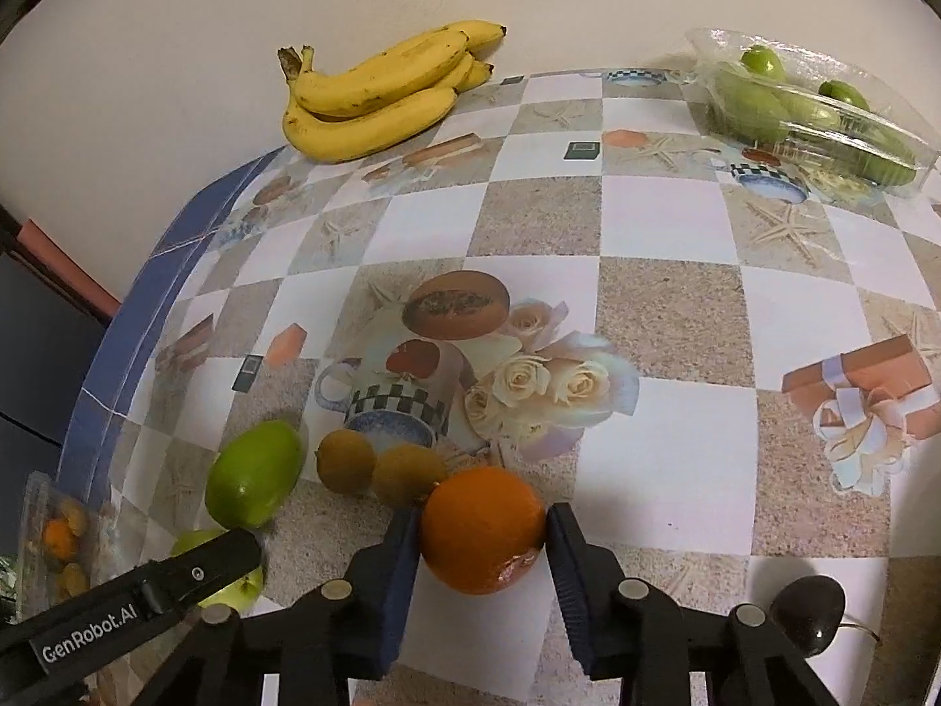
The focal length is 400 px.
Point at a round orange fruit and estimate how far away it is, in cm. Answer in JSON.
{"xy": [481, 527], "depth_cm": 10.6}
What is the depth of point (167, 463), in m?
0.217
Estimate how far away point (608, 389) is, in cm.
14.5
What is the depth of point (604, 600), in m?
0.076
